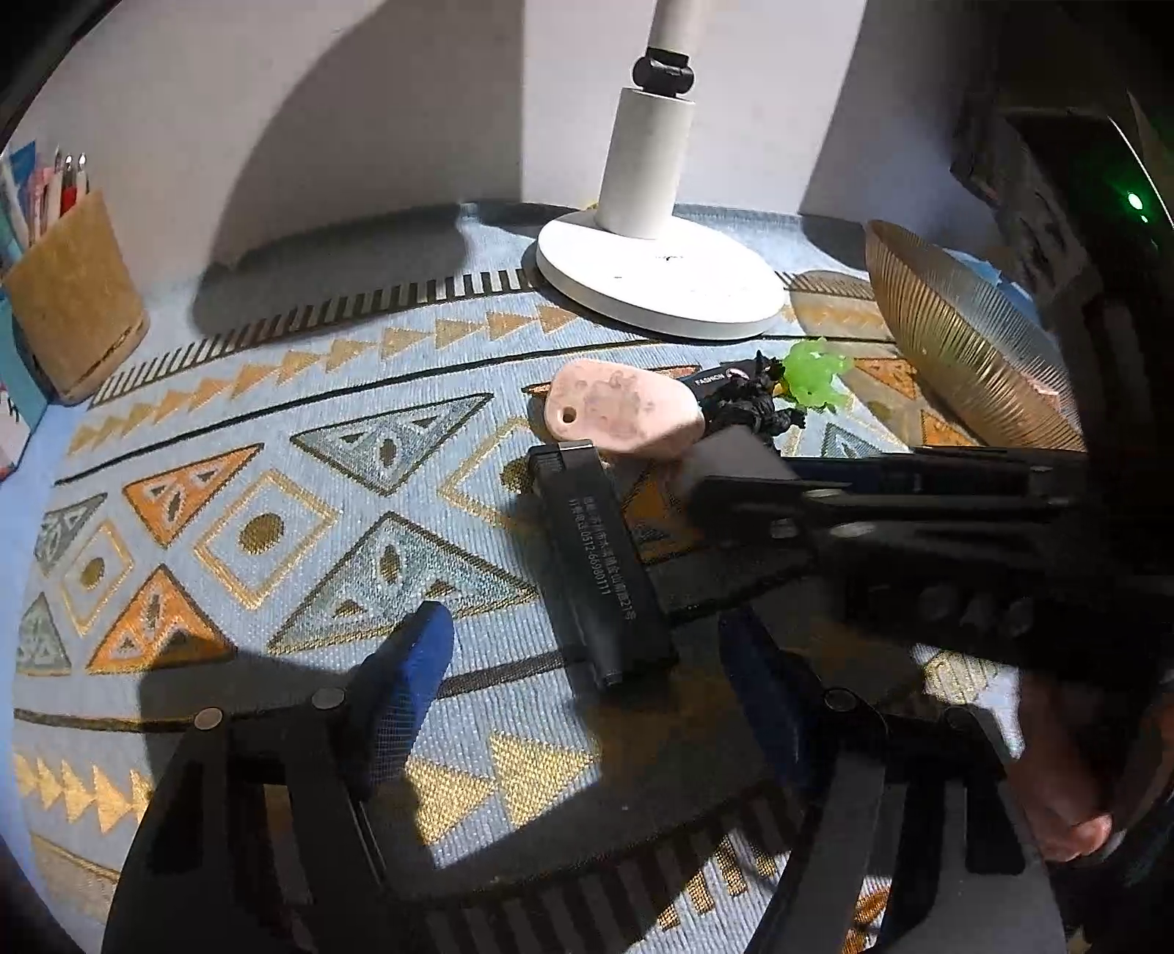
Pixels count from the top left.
For a two-finger grasp, how wide is the black bar at (595, 558) (cm)? Answer in a sentence. The black bar at (595, 558) is approximately 2.2 cm in width.
The ribbed gold bowl at (954, 346) to the charger at (734, 456), how far (cm)? Answer in a sentence. The charger at (734, 456) lies at a distance from the ribbed gold bowl at (954, 346) of about 17.0 cm.
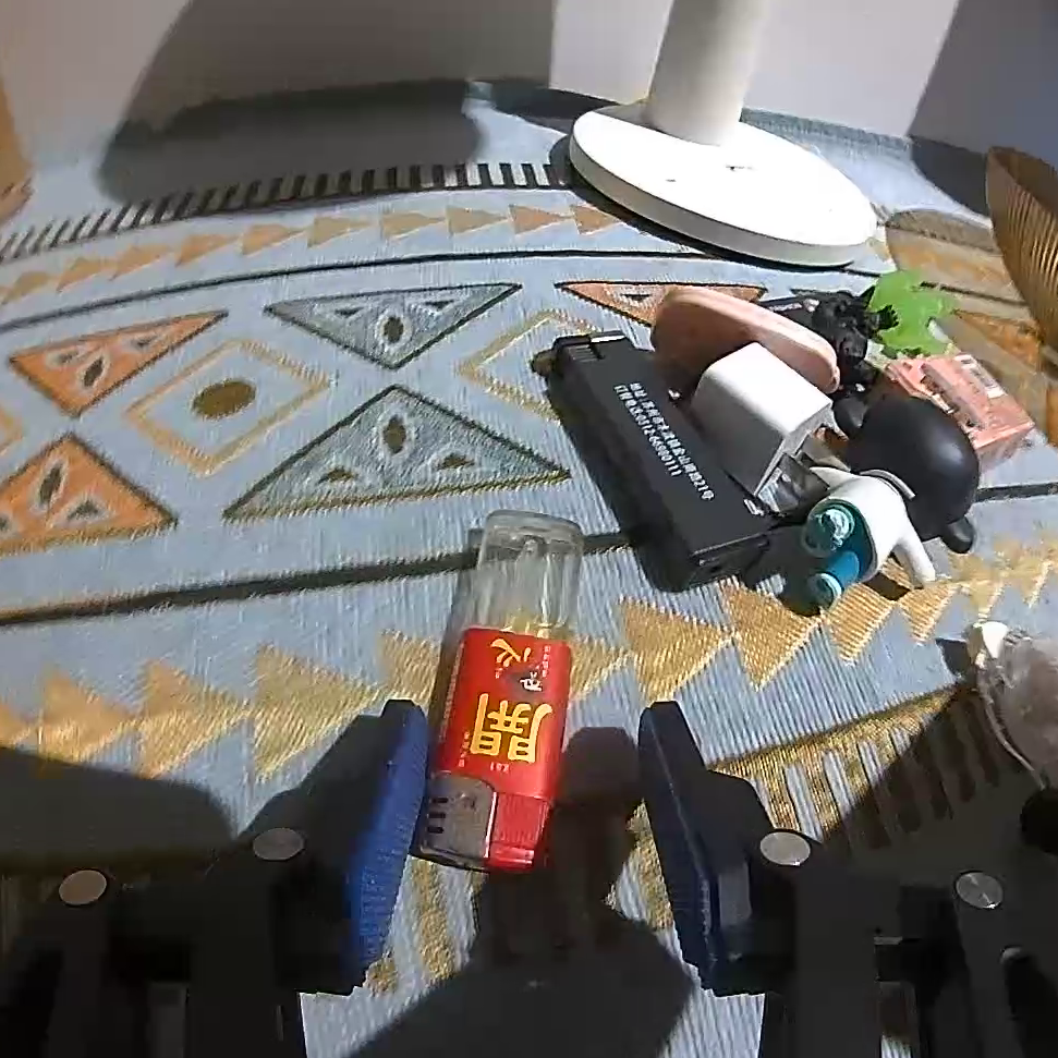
For a two-finger grasp, how wide is the lighter at (508, 693) (cm)? Answer in a sentence. The lighter at (508, 693) is approximately 2.2 cm in width.
The lighter at (508, 693) to the patterned mat at (121, 519), how far (cm)? Answer in a sentence. The patterned mat at (121, 519) lies at a distance from the lighter at (508, 693) of about 10.7 cm.
